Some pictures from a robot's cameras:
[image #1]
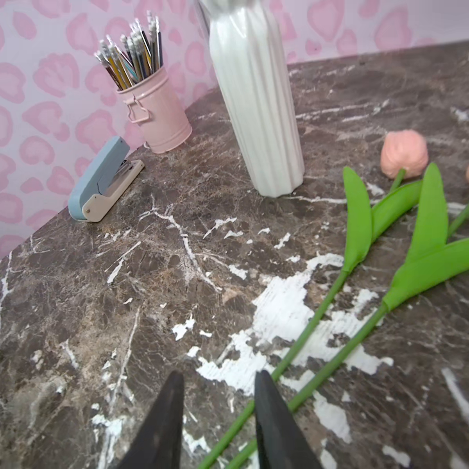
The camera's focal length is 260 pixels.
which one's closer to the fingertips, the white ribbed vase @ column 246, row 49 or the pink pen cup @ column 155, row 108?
The white ribbed vase.
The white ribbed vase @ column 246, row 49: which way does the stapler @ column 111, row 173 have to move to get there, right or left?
Right.
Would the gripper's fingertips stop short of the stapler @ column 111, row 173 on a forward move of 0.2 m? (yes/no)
Yes.
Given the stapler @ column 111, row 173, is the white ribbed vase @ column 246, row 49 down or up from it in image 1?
Up.
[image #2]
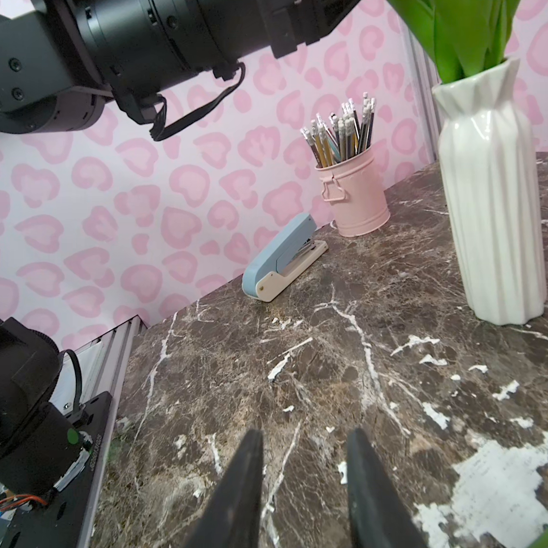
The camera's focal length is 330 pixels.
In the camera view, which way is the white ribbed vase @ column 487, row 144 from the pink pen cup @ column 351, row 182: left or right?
Right.
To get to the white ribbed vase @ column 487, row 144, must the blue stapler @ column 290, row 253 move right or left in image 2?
Right.
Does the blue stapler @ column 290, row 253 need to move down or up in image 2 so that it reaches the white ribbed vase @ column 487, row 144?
Up.
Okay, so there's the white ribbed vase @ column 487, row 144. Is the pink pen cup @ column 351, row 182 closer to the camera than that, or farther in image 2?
Farther.
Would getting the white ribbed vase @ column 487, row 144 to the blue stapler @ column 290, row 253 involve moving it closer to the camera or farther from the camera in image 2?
Farther.
